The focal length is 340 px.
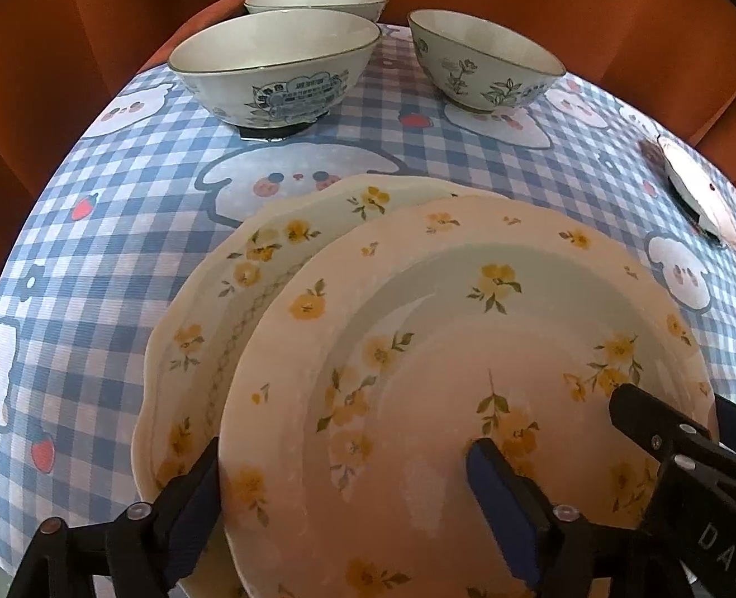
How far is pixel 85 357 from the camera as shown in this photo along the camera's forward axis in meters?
0.130

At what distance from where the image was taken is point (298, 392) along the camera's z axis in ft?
0.328

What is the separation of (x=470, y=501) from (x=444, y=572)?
0.096 ft

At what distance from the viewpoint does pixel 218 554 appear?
0.081m

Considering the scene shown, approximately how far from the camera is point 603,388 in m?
0.122

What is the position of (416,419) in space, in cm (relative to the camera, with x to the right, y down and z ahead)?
(1.8, 4.3, 11.8)

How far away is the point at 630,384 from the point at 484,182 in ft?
0.489

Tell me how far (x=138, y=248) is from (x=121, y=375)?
0.073 metres

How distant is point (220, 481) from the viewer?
8.5cm

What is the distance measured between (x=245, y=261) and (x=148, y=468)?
8.2cm

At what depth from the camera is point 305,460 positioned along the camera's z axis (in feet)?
0.303

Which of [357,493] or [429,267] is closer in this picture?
[357,493]

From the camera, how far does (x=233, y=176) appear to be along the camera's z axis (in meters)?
0.187

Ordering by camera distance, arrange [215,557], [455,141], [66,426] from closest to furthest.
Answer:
[215,557] < [66,426] < [455,141]

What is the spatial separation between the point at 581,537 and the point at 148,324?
0.185 metres

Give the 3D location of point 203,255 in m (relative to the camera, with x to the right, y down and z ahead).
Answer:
(-0.083, -0.025, 0.161)

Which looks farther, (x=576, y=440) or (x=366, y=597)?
(x=576, y=440)

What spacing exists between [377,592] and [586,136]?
397 mm

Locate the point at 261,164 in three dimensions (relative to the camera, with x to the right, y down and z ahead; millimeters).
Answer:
(-64, -85, 193)

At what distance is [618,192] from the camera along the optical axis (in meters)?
0.237

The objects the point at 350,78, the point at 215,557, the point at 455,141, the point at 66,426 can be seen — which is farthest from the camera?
the point at 455,141

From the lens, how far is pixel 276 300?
11.4 centimetres
